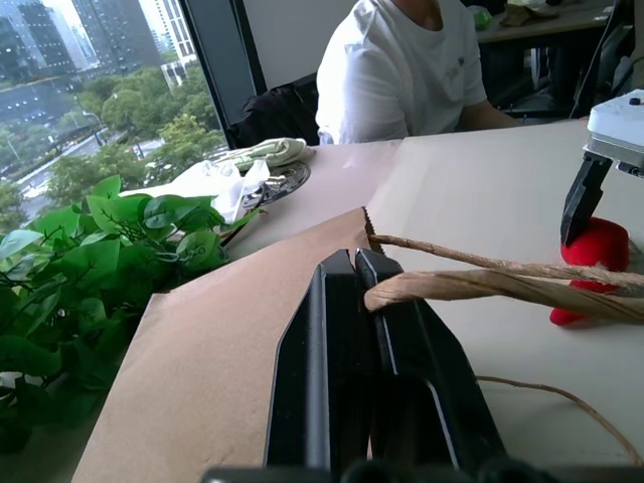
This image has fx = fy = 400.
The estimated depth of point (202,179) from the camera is 692 millimetres.
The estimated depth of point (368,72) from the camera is 782 millimetres.
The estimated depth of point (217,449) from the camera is 126 millimetres.
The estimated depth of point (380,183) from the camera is 573 millimetres.
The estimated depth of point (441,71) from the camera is 842 millimetres.
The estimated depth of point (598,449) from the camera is 194 millimetres.
